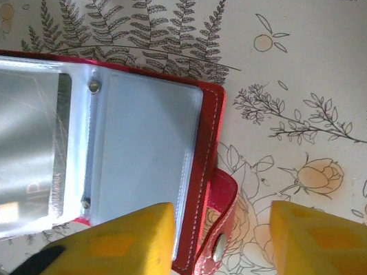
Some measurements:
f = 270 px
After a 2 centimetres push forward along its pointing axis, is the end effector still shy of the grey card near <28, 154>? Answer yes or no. Yes
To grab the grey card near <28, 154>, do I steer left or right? left
